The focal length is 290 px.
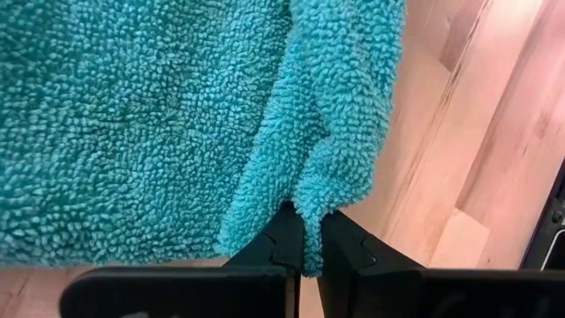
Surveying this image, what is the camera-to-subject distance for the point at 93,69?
0.087m

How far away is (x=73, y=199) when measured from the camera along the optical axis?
0.088 metres

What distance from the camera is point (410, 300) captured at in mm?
40

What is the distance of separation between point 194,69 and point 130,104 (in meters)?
0.024

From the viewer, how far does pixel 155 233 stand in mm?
97

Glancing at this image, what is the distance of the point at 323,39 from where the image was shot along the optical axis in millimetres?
95

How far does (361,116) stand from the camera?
94 millimetres

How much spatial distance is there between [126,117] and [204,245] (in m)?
0.051

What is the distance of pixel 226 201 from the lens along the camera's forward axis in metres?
0.106

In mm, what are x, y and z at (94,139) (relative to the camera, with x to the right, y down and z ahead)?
(-60, -7, 89)

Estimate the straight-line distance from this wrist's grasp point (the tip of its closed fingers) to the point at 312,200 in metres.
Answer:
0.018

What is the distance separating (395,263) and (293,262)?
0.022m

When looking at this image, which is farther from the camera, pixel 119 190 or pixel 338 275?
pixel 119 190

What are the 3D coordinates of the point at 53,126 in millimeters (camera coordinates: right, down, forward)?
(-69, -11, 85)

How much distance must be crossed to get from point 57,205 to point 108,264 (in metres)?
0.024

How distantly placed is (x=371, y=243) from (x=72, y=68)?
3.88 inches

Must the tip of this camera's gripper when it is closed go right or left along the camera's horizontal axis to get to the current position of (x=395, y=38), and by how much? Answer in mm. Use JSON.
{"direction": "right", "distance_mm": 27}

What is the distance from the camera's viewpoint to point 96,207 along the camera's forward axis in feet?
0.296

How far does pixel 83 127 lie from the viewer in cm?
8.8

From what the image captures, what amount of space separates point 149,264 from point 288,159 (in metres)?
0.060

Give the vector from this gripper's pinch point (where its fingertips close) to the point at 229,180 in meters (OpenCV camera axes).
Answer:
(-0.031, -0.012, -0.004)

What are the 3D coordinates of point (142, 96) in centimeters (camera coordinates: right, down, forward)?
(-4.6, -2.1, 9.2)

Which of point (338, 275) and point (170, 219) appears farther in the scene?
point (170, 219)
